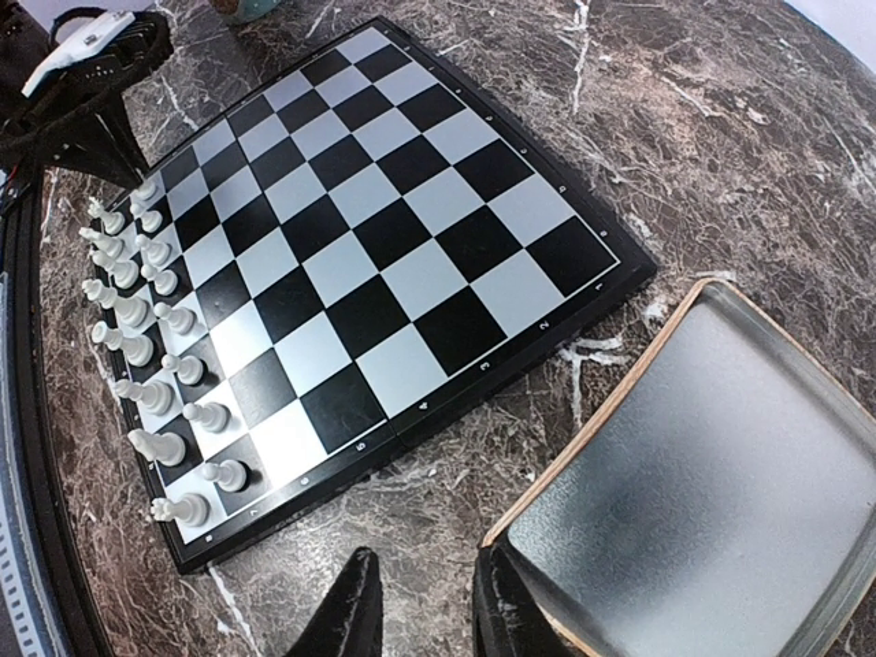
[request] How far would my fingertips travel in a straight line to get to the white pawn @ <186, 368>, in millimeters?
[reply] 187 millimeters
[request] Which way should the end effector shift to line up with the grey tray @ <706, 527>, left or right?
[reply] right
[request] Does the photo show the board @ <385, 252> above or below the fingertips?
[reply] above
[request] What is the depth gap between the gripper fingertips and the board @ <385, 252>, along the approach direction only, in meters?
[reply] 0.162 meters
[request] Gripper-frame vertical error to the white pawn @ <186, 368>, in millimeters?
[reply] 30 millimeters down
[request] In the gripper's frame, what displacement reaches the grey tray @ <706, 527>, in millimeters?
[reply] 125 millimeters to the right; 66 millimeters down; 55 millimeters forward
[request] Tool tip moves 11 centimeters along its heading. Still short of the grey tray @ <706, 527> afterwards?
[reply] no
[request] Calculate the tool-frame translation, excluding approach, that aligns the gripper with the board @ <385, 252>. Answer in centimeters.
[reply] 2.1 centimeters to the left; 2.2 centimeters up
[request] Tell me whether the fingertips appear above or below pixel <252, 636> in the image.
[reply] above
